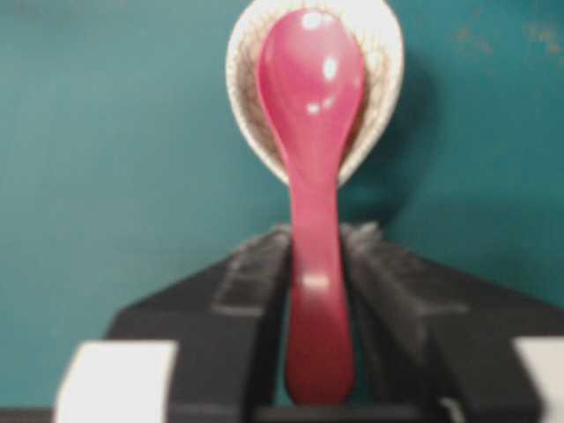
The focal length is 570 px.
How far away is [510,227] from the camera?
7.62 inches

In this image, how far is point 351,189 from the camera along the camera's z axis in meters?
0.207

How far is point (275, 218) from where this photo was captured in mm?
206

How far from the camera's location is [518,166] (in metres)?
0.202

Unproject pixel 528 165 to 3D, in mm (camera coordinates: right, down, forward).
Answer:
(88, -19, 202)

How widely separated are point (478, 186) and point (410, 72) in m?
0.055

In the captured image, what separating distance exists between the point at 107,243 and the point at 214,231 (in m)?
0.040

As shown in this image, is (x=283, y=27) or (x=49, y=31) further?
(x=49, y=31)

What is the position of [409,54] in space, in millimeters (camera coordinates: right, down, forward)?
(52, -66, 228)

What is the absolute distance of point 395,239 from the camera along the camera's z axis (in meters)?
0.197

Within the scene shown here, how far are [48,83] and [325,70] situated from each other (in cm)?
12.5

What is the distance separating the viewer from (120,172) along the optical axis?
0.729ft

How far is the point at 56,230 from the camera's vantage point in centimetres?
21.5

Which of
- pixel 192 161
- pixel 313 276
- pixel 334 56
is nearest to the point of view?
pixel 313 276

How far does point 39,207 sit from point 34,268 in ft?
0.082

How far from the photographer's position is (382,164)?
0.209 m

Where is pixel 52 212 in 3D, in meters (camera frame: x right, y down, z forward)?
(-0.086, -0.003, 0.218)

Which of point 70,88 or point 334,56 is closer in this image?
point 334,56

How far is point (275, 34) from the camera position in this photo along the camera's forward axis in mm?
204

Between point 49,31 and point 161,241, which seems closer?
point 161,241

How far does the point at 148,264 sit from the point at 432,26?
0.147 m

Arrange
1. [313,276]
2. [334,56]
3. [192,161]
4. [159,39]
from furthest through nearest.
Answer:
[159,39] > [192,161] > [334,56] > [313,276]
